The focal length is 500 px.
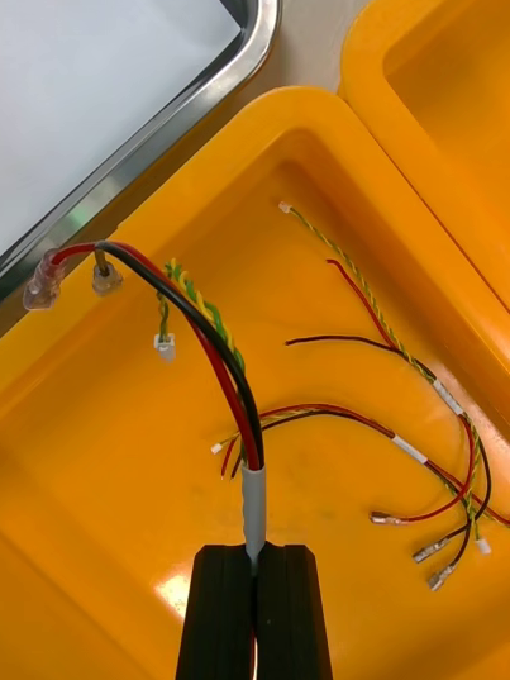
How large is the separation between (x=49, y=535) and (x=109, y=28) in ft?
0.903

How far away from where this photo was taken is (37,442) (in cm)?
28.3

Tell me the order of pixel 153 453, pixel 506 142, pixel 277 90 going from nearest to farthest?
pixel 277 90, pixel 506 142, pixel 153 453

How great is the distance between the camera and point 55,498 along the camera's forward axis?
11.47 inches

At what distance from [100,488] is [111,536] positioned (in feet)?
0.103

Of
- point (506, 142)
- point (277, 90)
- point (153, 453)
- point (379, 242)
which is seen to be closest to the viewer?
point (277, 90)

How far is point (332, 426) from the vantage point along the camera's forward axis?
10.80 inches

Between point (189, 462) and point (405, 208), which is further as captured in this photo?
point (189, 462)

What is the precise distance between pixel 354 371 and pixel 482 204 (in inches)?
4.17

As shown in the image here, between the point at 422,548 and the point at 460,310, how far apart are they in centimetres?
16.5

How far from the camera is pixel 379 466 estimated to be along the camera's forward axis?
0.917ft

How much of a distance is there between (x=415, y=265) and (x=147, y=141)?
0.127m

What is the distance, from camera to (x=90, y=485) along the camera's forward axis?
0.288 metres

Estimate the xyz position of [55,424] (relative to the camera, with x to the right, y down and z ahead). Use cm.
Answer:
(-11.1, 4.7, 28.0)

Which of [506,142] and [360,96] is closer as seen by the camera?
[360,96]

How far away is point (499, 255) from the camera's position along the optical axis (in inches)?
7.40

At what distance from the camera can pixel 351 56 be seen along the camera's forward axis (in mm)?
170

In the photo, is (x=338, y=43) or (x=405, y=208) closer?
(x=405, y=208)

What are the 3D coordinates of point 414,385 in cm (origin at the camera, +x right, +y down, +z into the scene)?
(8.5, 2.4, 26.7)

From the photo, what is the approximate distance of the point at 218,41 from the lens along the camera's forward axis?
224 mm

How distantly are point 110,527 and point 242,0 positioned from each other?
283 mm

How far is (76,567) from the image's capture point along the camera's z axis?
0.303 m

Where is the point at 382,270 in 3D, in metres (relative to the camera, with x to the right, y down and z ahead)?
(0.064, -0.035, 0.249)
